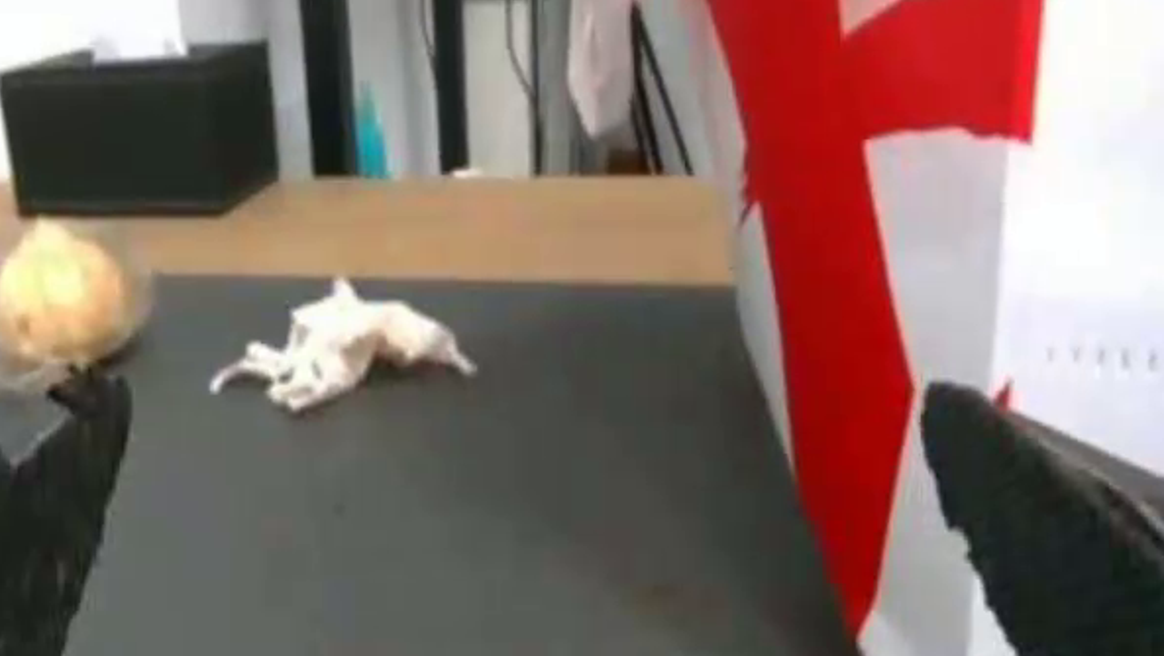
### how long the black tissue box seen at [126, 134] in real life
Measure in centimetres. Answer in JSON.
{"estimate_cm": 22.6}

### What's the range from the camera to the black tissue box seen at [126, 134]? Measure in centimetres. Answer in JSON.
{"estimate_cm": 79.9}

